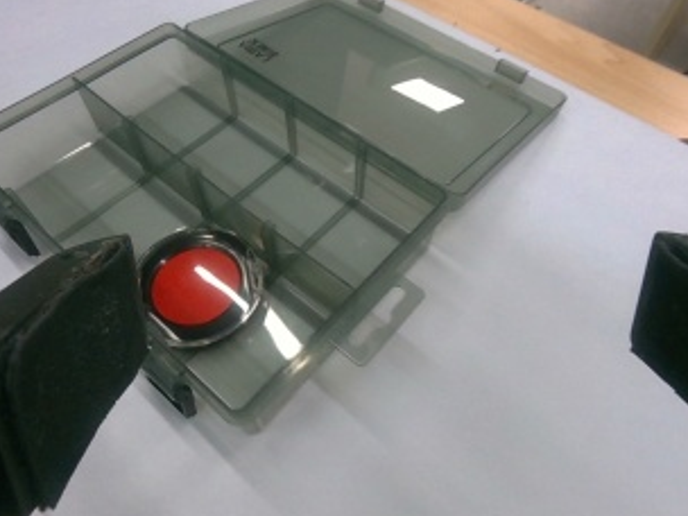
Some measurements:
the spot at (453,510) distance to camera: 19 cm
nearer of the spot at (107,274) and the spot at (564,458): The spot at (107,274)
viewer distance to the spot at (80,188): 27 cm
